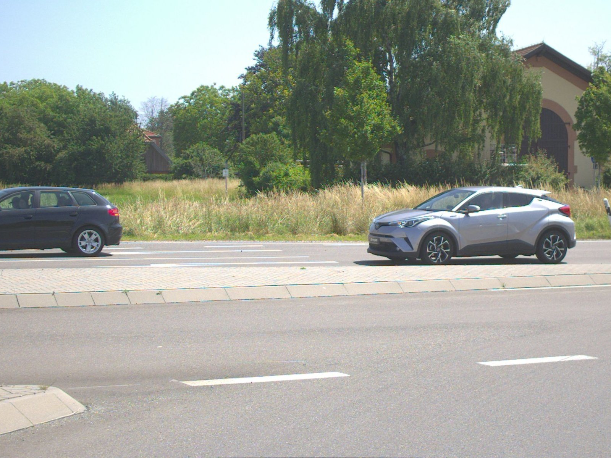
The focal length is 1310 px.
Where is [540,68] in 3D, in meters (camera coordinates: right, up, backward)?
(12.86, 8.73, -71.72)

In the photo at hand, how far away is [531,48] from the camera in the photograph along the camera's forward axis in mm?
74039

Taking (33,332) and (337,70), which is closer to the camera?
(33,332)

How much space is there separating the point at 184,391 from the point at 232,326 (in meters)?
4.57

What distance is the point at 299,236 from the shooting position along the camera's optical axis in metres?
34.0

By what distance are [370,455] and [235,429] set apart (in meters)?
1.05

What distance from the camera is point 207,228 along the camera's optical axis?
118 feet

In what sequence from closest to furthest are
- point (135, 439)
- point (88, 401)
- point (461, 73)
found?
point (135, 439), point (88, 401), point (461, 73)

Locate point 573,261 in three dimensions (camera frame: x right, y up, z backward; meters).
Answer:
(5.34, -0.64, -26.07)

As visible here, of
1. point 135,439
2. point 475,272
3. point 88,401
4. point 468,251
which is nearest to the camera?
point 135,439

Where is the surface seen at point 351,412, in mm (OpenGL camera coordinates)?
(337, -1325, -9515)

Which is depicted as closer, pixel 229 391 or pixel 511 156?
pixel 229 391

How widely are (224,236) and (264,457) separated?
2588cm

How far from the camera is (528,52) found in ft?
240

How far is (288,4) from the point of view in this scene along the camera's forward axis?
65.4 m

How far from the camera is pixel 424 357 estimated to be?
41.9ft

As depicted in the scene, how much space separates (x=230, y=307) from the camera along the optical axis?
17241 millimetres

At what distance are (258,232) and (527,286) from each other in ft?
49.3

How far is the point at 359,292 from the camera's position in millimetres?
19317

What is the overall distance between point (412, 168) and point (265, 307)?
45693mm

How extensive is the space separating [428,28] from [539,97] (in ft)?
25.0

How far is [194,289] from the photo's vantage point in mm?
18104
